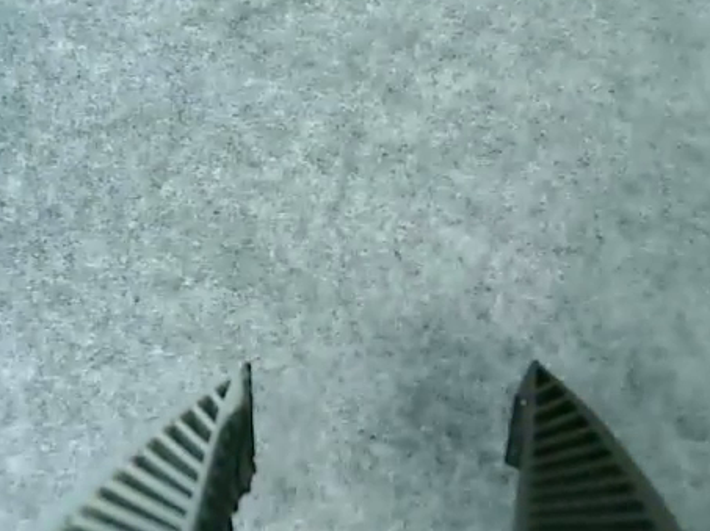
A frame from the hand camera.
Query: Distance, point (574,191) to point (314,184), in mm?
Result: 72
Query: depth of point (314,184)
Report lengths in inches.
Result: 7.9
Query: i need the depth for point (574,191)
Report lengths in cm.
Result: 19.6
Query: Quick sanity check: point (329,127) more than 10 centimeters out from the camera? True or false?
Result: true
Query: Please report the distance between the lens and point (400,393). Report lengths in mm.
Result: 187
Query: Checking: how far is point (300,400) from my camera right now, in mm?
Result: 188
